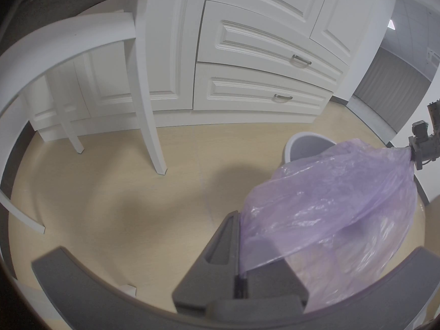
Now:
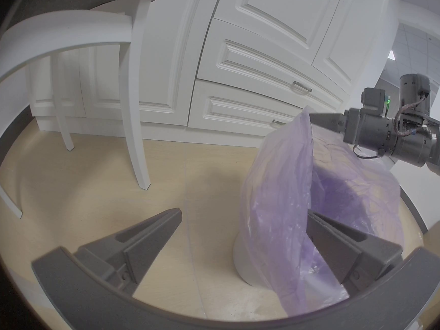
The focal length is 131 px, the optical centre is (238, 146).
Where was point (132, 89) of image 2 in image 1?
[142, 82]
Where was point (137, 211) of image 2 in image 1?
[159, 195]
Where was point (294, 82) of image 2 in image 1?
[293, 56]
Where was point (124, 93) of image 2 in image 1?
[135, 87]
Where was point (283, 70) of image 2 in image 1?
[281, 45]
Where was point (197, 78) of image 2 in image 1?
[197, 61]
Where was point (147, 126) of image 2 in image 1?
[155, 115]
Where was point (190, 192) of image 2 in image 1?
[205, 170]
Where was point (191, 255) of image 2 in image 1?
[214, 227]
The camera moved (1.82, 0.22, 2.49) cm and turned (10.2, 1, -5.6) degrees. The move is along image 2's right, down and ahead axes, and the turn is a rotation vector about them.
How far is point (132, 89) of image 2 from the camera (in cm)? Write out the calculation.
In image 1: (142, 82)
Lens distortion: too large to triangulate
Depth by eye ≈ 16.3 cm
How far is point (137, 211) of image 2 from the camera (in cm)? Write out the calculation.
In image 1: (159, 195)
Lens distortion: too large to triangulate
Depth by eye ≈ 25.8 cm
